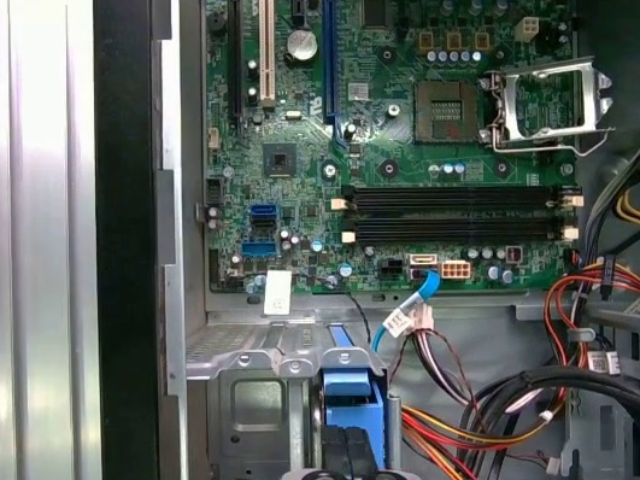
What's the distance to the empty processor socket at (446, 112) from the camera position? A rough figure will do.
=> roughly 321 millimetres
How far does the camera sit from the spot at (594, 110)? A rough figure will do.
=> roughly 298 millimetres
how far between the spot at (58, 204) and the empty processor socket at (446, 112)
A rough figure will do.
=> roughly 271 millimetres
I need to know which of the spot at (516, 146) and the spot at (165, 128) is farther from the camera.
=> the spot at (516, 146)
